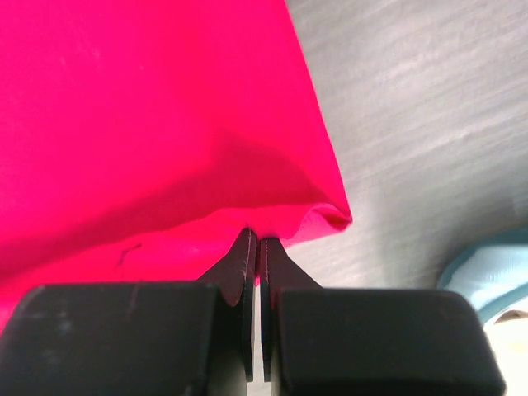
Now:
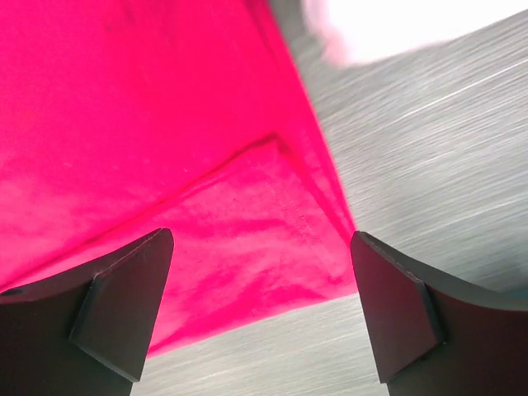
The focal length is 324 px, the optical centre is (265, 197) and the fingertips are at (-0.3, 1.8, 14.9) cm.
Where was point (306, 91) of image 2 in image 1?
out of view
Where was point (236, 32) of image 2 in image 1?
out of view
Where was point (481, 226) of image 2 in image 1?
[471, 151]
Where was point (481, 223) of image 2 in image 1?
[470, 147]
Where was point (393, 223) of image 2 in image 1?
[374, 145]
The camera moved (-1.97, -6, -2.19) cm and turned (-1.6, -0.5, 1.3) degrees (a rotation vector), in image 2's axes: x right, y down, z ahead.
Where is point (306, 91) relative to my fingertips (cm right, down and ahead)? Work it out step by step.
Same point in image 1: out of view, so can't triangulate
Depth by eye: about 18.4 cm
Right of the camera = (x - centre x) * depth / focal length = (306 - 265) * 18.4 / 324 = 2.3 cm
Down from the camera = (y - centre y) * depth / focal length = (91 - 197) * 18.4 / 324 = -6.0 cm
Offset = (right, down, depth) - fingertips = (2.3, -6.0, 18.4) - (-0.3, 1.8, 14.9) = (2.6, -7.8, 3.5) cm
Between the fingers? no
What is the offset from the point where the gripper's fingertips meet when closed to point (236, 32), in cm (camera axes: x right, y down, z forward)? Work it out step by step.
Same point in image 1: out of view, so can't triangulate
Depth by eye: about 17.0 cm
Right of the camera = (x - centre x) * depth / focal length = (236 - 265) * 17.0 / 324 = -1.5 cm
Down from the camera = (y - centre y) * depth / focal length = (32 - 197) * 17.0 / 324 = -8.7 cm
Offset = (right, down, depth) - fingertips = (-1.5, -8.7, 17.0) - (-0.3, 1.8, 14.9) = (-1.2, -10.5, 2.1) cm
Between the fingers? no
